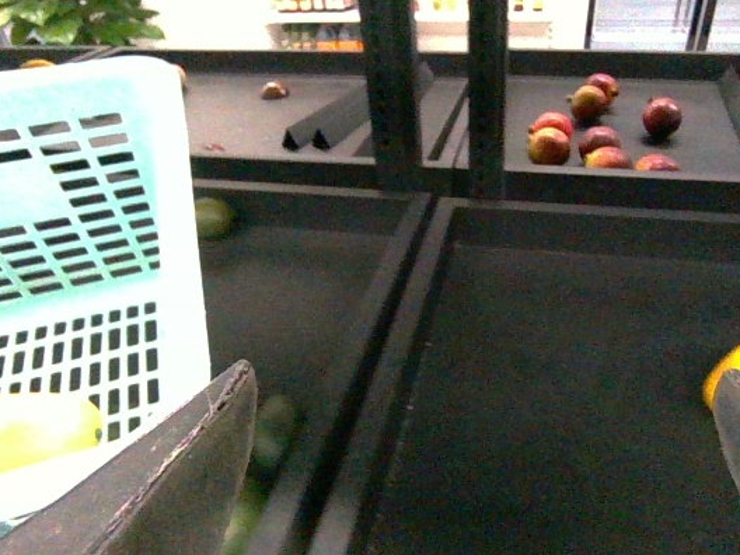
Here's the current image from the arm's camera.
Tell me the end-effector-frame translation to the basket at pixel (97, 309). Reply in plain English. It's 285 mm left, 188 mm down and 291 mm forward.
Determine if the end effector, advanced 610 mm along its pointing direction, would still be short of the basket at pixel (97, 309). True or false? false
